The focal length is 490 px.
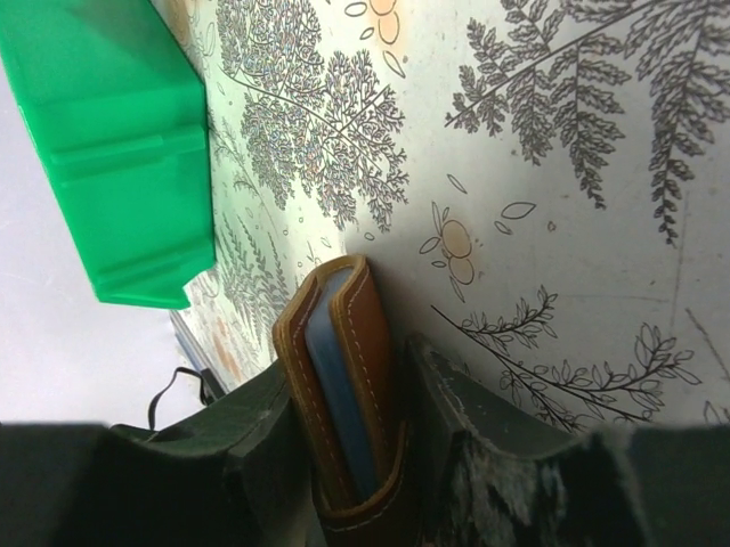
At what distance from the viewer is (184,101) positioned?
24.2 cm

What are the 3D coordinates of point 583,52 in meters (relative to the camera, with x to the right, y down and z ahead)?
(0.035, -0.035, 0.078)

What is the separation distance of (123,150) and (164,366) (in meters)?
0.607

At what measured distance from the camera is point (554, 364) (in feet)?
0.345

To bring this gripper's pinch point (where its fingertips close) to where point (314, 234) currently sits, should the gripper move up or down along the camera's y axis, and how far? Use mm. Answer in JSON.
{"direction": "up", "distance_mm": 35}

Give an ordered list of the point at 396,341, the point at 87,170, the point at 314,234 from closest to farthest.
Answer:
the point at 396,341 < the point at 314,234 < the point at 87,170

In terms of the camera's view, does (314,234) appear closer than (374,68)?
No

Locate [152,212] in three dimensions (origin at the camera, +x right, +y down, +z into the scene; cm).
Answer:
(-12.0, -3.4, 27.9)

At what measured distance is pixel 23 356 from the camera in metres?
0.651

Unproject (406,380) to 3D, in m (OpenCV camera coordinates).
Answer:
(0.012, 0.030, 0.140)

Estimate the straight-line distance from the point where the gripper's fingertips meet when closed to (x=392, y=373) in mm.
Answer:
13

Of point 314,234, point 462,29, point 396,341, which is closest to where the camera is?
point 462,29

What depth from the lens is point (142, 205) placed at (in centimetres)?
27.1

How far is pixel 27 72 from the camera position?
0.715ft

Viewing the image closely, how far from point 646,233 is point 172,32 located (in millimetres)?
265

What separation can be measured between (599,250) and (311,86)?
0.105 metres

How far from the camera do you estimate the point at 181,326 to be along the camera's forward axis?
0.662 m

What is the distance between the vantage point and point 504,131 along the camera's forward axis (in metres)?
0.097

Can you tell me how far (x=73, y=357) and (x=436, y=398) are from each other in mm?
730

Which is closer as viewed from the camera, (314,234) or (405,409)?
(405,409)

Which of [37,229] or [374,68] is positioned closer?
[374,68]

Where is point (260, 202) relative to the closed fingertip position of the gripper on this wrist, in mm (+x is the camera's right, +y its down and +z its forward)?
(-49, -53, 83)

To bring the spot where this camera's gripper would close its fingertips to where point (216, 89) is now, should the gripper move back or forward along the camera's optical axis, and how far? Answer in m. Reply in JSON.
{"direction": "forward", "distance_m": 0.085}

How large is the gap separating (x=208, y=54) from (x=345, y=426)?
0.626 ft

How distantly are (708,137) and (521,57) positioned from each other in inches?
1.37

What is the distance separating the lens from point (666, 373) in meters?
0.084

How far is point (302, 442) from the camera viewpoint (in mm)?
114
